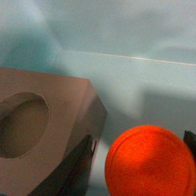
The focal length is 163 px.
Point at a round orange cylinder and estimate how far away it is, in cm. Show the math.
Pixel: (151, 161)
Edges: (105, 160), (194, 160)
Apparent size = 194 − 105 = 89 px
Physical size ≈ 4.3 cm
Distance from the camera = focal length × physical size / apparent size = 163 × 4.3 / 89 = 7.9 cm
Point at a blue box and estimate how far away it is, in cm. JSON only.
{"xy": [130, 32], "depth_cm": 20.6}
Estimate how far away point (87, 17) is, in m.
0.199
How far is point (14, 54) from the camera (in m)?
0.184
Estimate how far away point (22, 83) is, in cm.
13.9
